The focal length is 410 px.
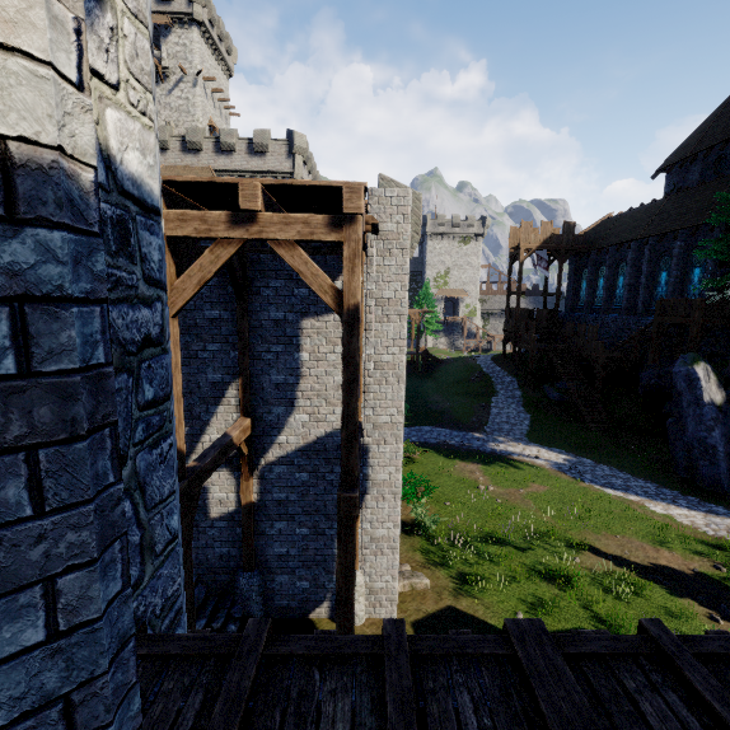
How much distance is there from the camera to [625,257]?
3321 cm

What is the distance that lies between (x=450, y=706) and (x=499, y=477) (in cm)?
1906

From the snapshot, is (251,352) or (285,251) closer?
(285,251)

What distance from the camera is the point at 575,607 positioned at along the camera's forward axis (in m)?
11.1

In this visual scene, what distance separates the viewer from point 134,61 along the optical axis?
2845 mm

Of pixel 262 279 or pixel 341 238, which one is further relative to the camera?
pixel 262 279

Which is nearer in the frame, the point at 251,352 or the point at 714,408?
the point at 251,352

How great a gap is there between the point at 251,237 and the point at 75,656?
4964 mm

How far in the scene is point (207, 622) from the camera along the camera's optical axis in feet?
32.2

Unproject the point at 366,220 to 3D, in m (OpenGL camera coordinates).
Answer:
(0.04, 2.47, -7.00)

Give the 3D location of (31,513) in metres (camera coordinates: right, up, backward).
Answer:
(-1.14, -0.51, -1.43)

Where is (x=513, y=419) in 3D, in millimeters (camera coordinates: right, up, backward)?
(10755, -3919, -29058)

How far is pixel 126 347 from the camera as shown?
2799 mm

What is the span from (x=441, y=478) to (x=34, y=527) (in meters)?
19.8

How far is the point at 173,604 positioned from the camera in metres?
3.53

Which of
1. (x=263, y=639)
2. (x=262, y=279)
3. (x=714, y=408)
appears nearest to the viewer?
(x=263, y=639)

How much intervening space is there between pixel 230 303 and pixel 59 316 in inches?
334

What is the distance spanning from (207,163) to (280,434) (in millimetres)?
36942

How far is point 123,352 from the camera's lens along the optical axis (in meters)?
2.77

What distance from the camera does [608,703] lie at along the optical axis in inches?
97.2

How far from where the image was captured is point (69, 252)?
1427mm

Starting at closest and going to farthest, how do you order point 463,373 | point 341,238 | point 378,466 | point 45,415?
point 45,415 → point 341,238 → point 378,466 → point 463,373

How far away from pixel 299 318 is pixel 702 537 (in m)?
17.0
